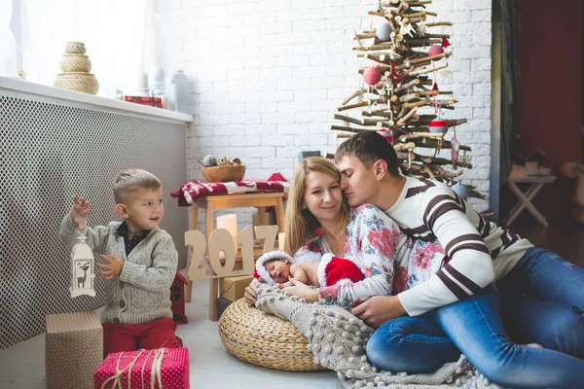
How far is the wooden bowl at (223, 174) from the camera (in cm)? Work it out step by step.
Opposite edges: (202, 173), (245, 172)
Real span ~ 24.0 cm
Apparent span = sqrt((245 - 202)**2 + (173 - 172)**2) = 43 px
Focal length ~ 550 px
Depth = focal length * real span / apparent span = 550 * 24.0 / 43 = 307.0 cm
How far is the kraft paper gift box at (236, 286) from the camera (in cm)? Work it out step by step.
Opposite edges: (220, 281), (251, 281)
Real span ~ 14.6 cm
Apparent span = 251 - 220 = 31 px
Depth = focal length * real span / apparent span = 550 * 14.6 / 31 = 259.0 cm
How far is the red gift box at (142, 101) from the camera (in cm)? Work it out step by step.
Opposite edges: (123, 96), (162, 103)
Real span ~ 25.7 cm
Apparent span = sqrt((162 - 123)**2 + (103 - 96)**2) = 40 px
Depth = focal length * real span / apparent span = 550 * 25.7 / 40 = 353.4 cm
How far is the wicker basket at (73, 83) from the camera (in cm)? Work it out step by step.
Opposite edges: (55, 77), (98, 85)
Real span ~ 22.1 cm
Apparent span = sqrt((98 - 55)**2 + (85 - 77)**2) = 44 px
Depth = focal length * real span / apparent span = 550 * 22.1 / 44 = 276.2 cm
